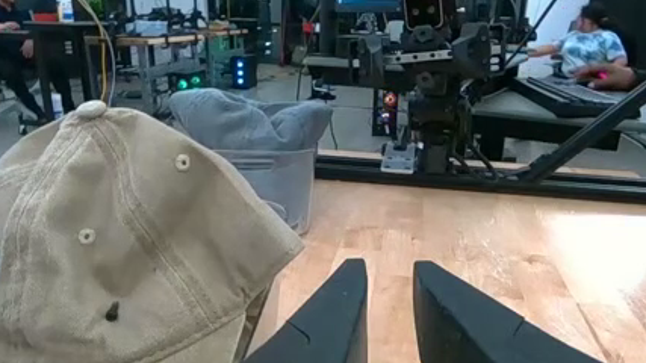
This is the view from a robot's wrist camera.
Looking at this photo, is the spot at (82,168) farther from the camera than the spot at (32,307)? Yes.
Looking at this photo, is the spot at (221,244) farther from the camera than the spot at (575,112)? No.
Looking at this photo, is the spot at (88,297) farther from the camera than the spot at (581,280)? No.
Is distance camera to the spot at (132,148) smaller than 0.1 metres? No.
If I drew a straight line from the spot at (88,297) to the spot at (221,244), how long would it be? 0.065 metres.
